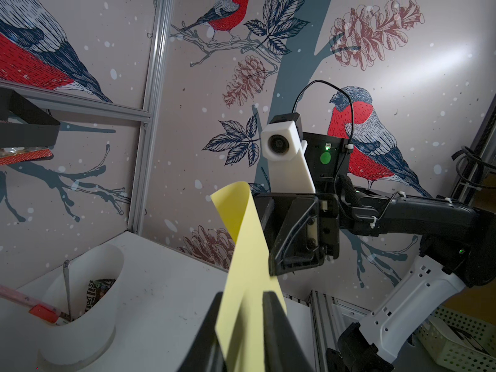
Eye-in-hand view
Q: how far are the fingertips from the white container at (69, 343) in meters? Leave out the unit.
0.429

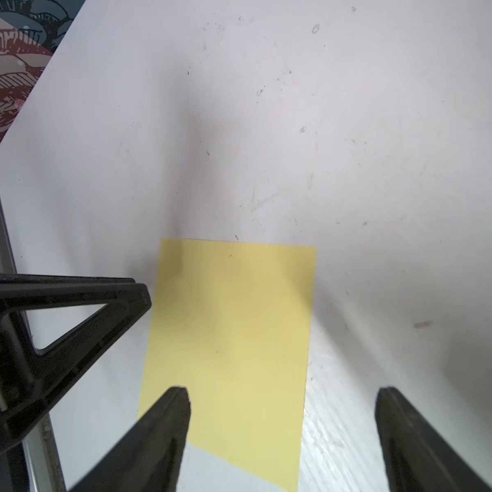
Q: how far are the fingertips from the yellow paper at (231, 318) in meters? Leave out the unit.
0.080

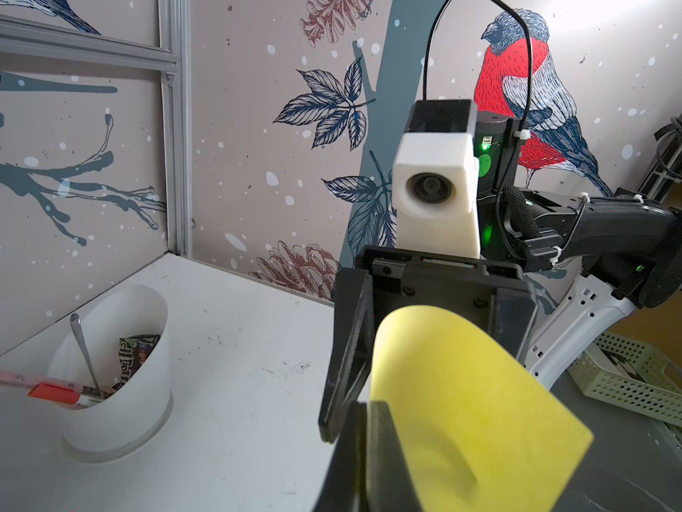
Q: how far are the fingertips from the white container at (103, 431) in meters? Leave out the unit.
0.423

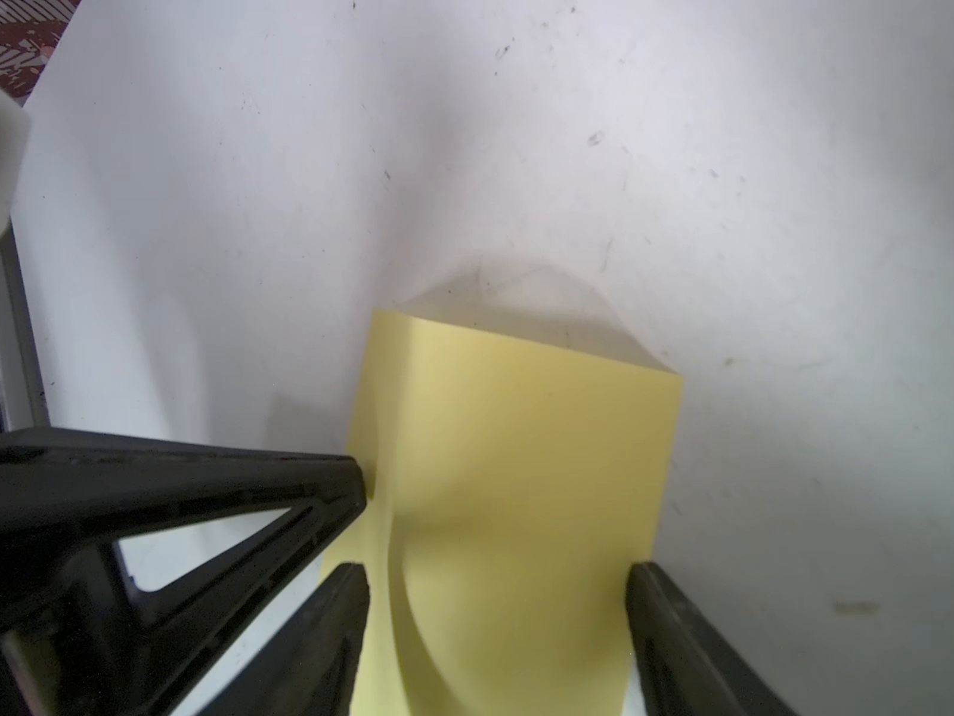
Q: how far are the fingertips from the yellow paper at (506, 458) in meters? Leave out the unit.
0.027

